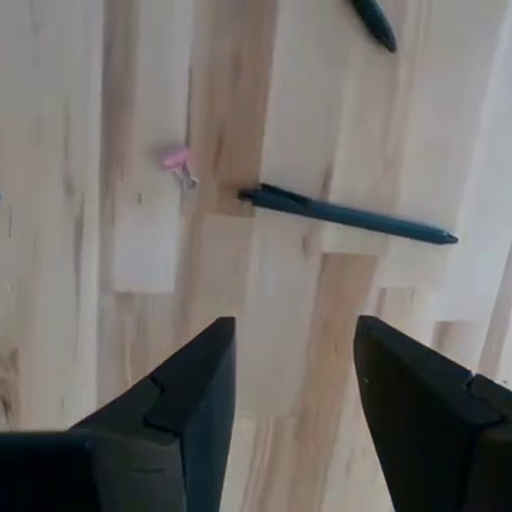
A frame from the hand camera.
### Which gripper-frame move puts the fingers right at the dark pen at [384, 37] (mm)?
Estimate: 57 mm right, 80 mm up and 184 mm forward.

